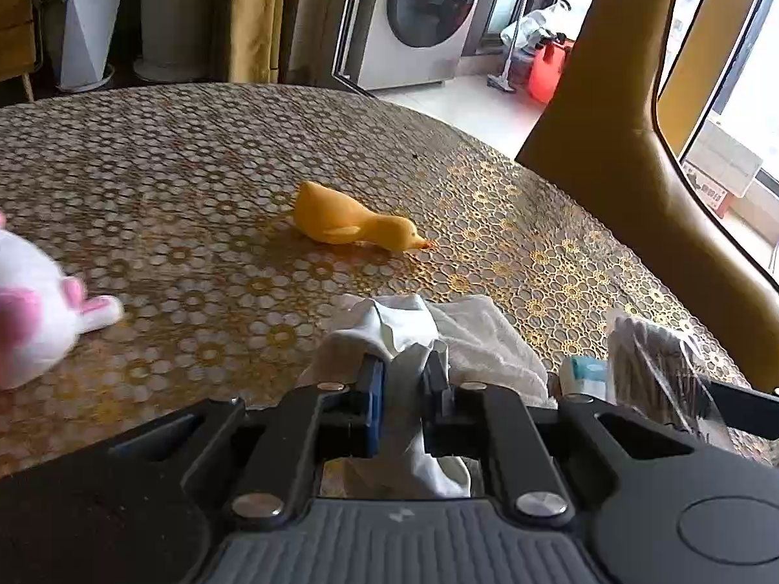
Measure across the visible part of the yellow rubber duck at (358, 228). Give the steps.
Physical span ≈ 9.7 cm
Endpoints: (294, 203), (412, 250)
Apparent span = √((412 − 294)² + (250 − 203)²) = 127 px
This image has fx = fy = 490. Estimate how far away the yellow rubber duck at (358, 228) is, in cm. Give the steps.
Depth = focal length × physical span ÷ apparent span = 490 × 9.7 ÷ 127 = 37.4 cm
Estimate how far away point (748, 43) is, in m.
1.740
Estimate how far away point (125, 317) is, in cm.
27.9
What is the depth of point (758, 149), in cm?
182.3
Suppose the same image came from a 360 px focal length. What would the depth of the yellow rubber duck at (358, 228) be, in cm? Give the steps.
Depth = focal length × physical span ÷ apparent span = 360 × 9.7 ÷ 127 = 27.5 cm
